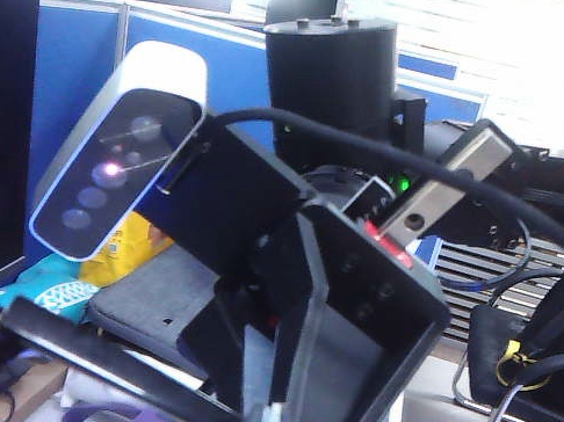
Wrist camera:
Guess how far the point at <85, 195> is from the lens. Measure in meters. 0.165 meters, roughly.
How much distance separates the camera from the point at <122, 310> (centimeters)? Its depth is about 69.5 centimeters.
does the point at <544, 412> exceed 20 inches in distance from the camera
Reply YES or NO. YES.
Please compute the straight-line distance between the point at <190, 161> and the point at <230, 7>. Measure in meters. 1.510 meters or so.
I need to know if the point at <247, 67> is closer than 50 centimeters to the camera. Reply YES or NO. NO.
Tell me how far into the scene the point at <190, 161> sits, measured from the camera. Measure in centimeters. That's 17.3 centimeters.
